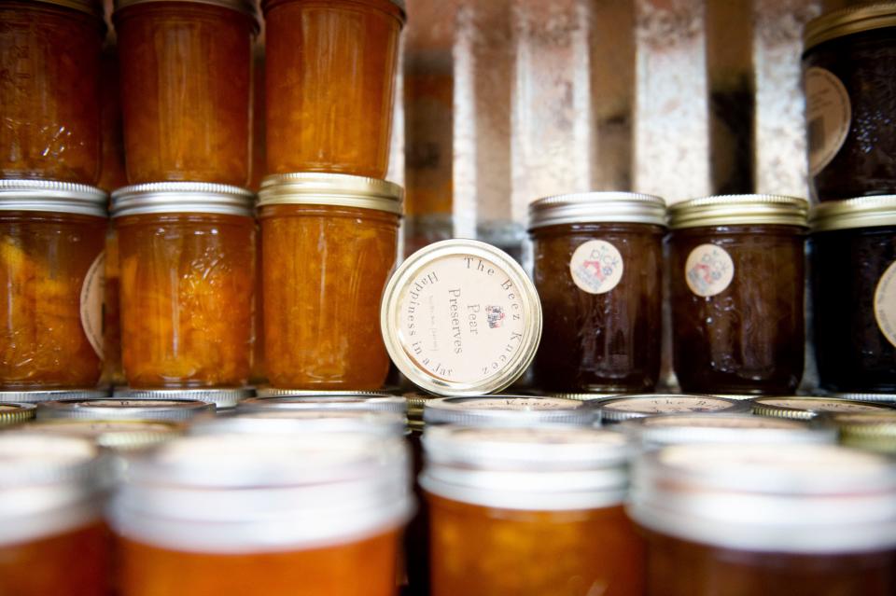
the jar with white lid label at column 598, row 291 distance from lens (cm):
48.8
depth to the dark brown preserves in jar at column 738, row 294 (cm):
49.1
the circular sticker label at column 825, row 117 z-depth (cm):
50.7
